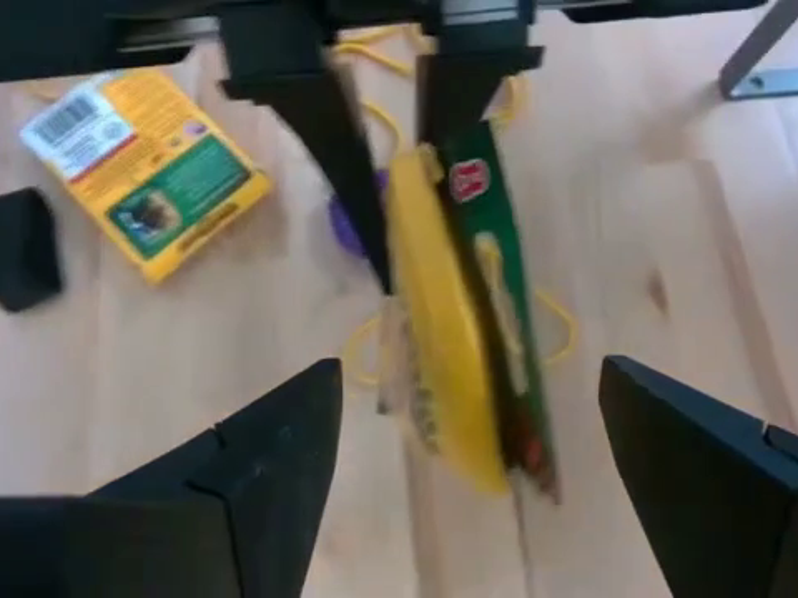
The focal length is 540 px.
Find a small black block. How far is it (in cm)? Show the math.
Pixel: (20, 248)
Edges: (11, 194), (26, 307)
Size in the image = sqrt((26 - 11)**2 + (307 - 194)**2) = 114 px
Real size ~ 5.1 cm
Depth = focal length * real size / size in the image = 540 * 5.1 / 114 = 24.2 cm
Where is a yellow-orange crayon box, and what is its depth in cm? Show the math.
Pixel: (160, 176)
Edges: (86, 212), (200, 110)
Size in the image = sqrt((200 - 86)**2 + (212 - 110)**2) = 153 px
Real size ~ 7.1 cm
Depth = focal length * real size / size in the image = 540 * 7.1 / 153 = 25.1 cm
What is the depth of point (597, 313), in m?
0.254
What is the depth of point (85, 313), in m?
0.244
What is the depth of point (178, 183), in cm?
25.3
